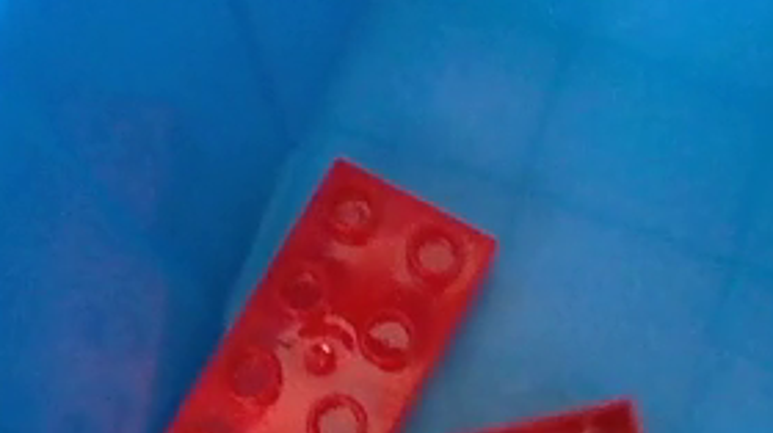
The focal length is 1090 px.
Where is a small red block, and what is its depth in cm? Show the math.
Pixel: (282, 431)
Endpoints: (240, 318), (401, 415)
Apparent size = sqrt((401 - 240)^2 + (415 - 318)^2) = 188 px
Actual size: about 3.0 cm
Distance from the camera = focal length * actual size / apparent size = 1090 * 3.0 / 188 = 17.4 cm
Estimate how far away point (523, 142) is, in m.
0.205
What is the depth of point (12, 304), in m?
0.113
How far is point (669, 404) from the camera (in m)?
0.192
